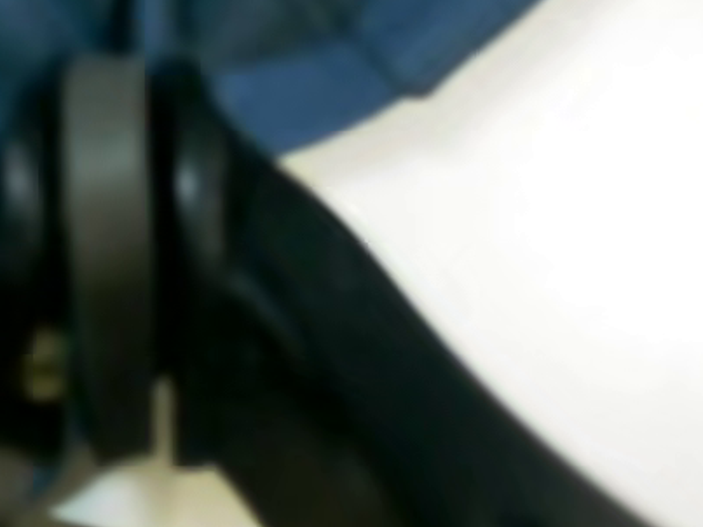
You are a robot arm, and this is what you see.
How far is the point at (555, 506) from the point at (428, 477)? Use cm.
0.8 cm.
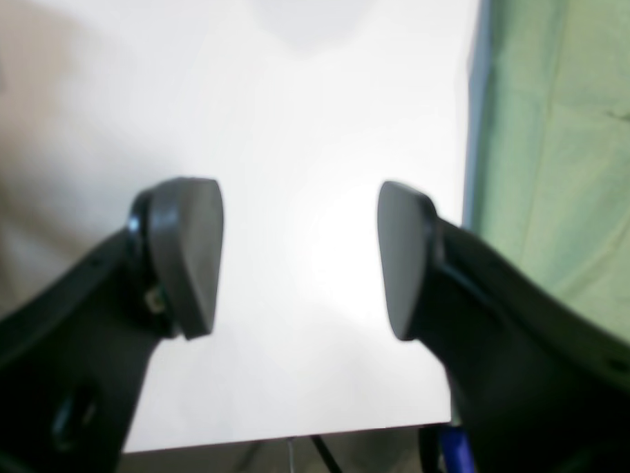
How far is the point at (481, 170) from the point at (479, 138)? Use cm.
2.1 cm.
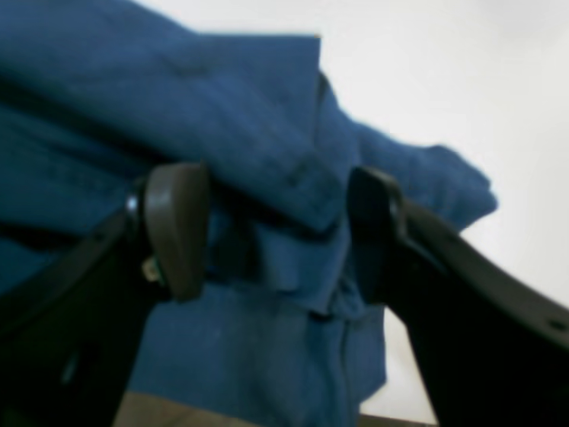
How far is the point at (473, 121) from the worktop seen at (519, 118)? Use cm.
2.8 cm.
